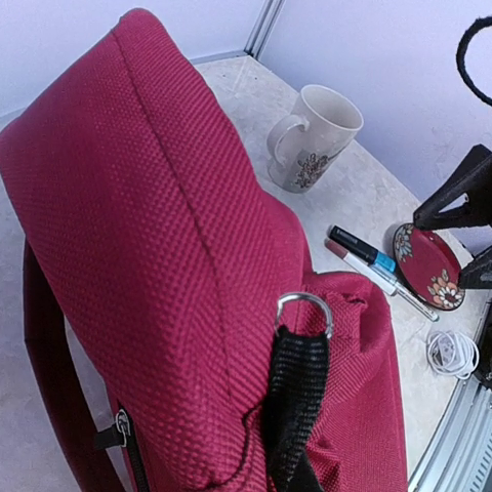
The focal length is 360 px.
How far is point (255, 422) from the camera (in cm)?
6.5
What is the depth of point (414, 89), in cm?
60.5
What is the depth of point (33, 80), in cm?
43.2
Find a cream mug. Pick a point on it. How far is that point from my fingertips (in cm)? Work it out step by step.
Where the fingertips would meet: pixel (255, 425), depth ≈ 9.4 cm
Cream mug: pixel (317, 133), depth ≈ 42.6 cm
Forward = object depth - fingertip depth = 42.6 - 9.4 = 33.2 cm
Right of the fingertips ≈ 8.0 cm
Down from the fingertips ≈ -18.9 cm
Total distance = √(forward² + right² + down²) = √(33.2² + 8.0² + (-18.9)²) = 39.0 cm
